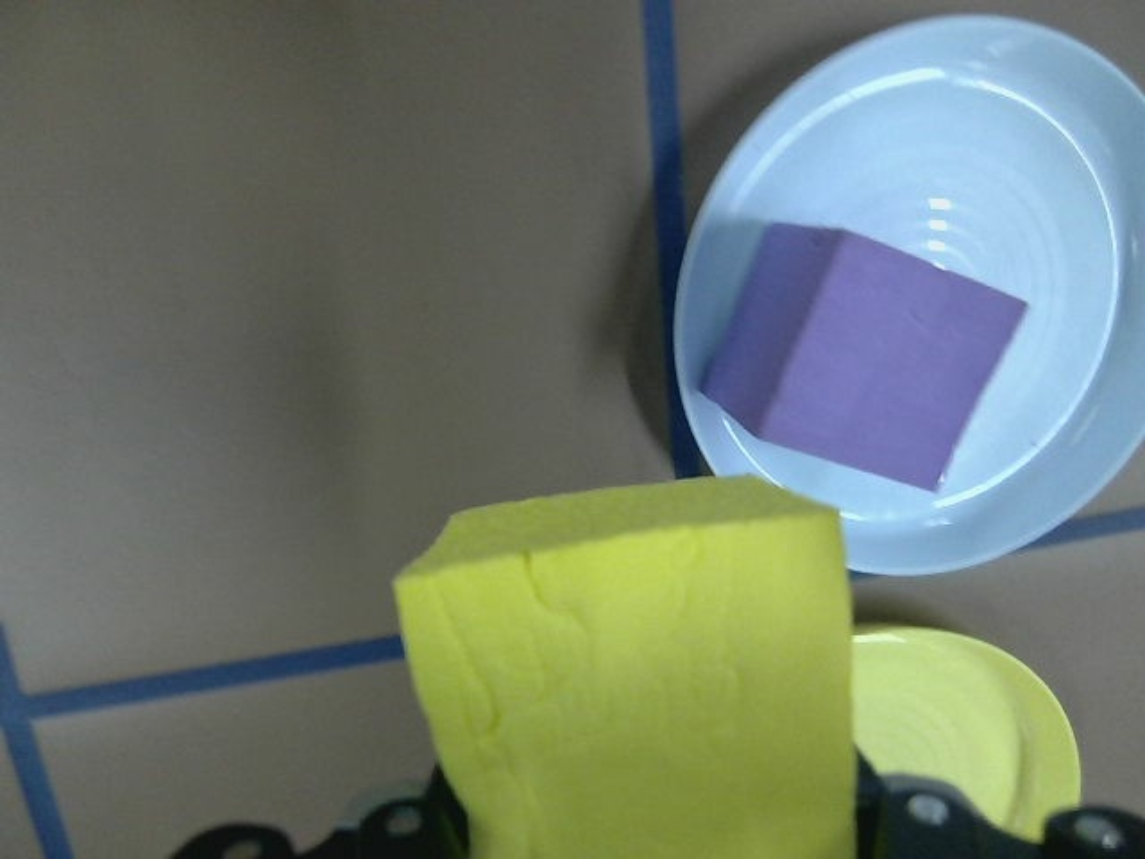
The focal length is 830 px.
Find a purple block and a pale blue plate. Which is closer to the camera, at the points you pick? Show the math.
Purple block: pixel (856, 358), depth: about 23.7 cm
Pale blue plate: pixel (972, 142), depth: about 28.7 cm
Comparison: 23.7 < 28.7
Closer to the camera: purple block
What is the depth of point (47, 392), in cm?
26.6
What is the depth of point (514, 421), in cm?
29.2
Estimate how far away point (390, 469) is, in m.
0.289
